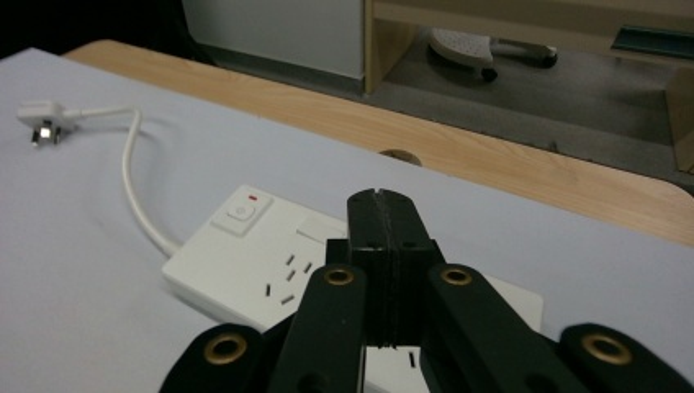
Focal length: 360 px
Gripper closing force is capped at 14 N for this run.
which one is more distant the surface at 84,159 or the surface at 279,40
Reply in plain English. Looks like the surface at 279,40.
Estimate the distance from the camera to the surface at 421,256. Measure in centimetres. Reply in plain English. Approximately 7.8 cm.
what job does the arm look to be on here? Probably something with the power strip, like pressing its switch or plugging in
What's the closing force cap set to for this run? The closing force is capped at 14 N.
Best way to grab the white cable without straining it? Grip it by the plug body at its end and move it gently, rather than tugging on the cord.
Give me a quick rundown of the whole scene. A white power strip lies on a pale tabletop with a wood-coloured edge, its cable curving off to a plug at the left. A black gripper with closed fingers is in front, covering part of the strip. Behind the table there's a grey floor, other furniture and part of a wheeled chair base.
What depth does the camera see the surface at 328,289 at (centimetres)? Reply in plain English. Looks like 6.9 cm.
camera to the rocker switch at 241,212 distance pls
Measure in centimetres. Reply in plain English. I'd say 24.7 cm.
